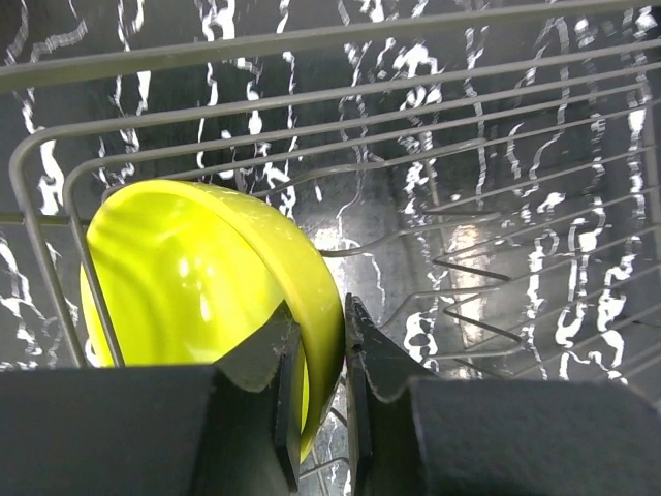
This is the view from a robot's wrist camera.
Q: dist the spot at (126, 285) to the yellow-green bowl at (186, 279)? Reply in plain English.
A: Roughly 24 mm.
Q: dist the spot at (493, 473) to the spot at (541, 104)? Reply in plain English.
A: Roughly 333 mm.
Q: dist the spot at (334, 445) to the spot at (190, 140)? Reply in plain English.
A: Roughly 240 mm.
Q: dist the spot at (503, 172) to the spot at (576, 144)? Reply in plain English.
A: Roughly 67 mm.
